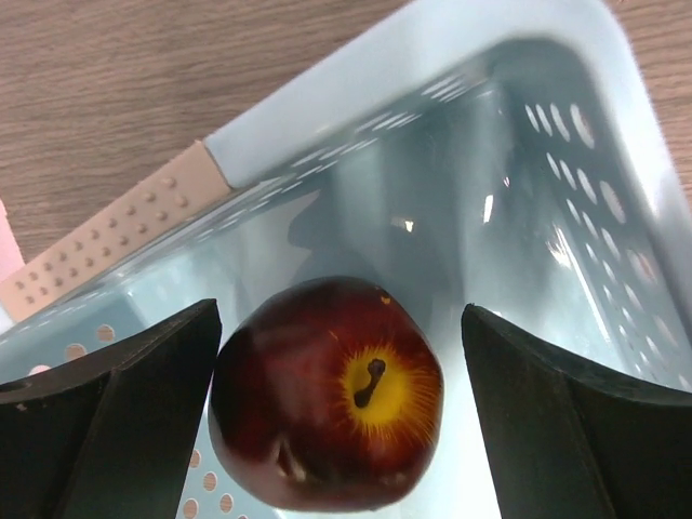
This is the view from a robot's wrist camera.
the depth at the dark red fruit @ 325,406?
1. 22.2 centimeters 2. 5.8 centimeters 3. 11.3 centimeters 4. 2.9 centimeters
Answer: 3
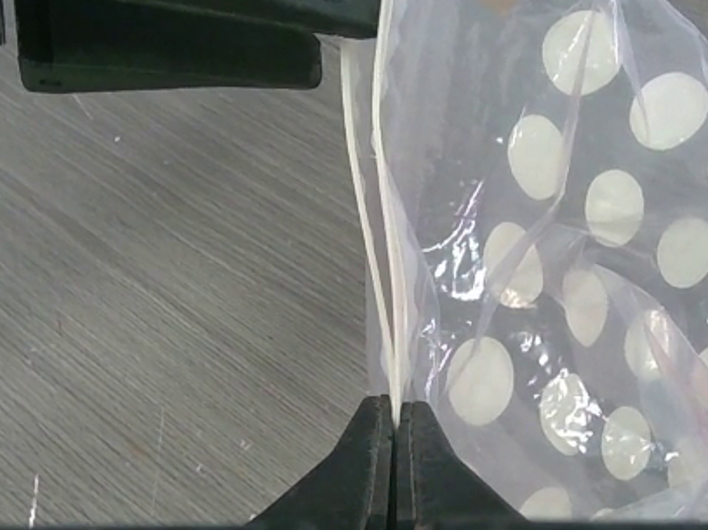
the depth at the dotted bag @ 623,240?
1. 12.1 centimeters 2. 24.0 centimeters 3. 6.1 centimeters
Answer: 2
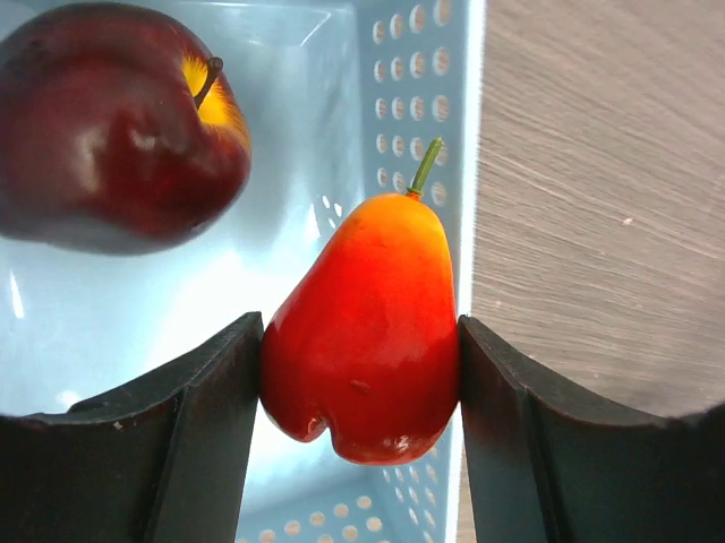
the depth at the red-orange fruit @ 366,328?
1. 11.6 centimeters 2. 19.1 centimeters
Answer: 1
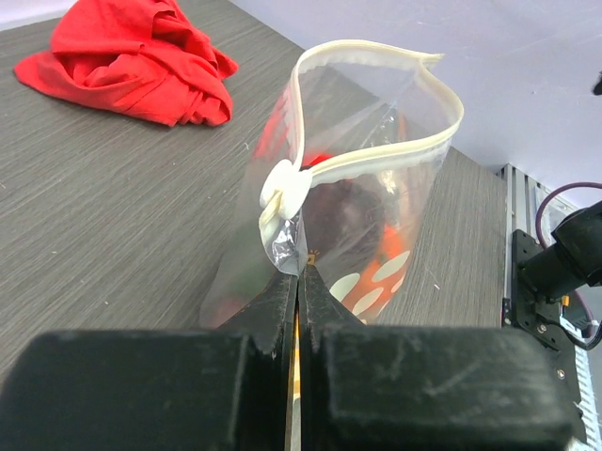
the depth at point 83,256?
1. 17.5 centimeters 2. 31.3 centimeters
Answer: 2
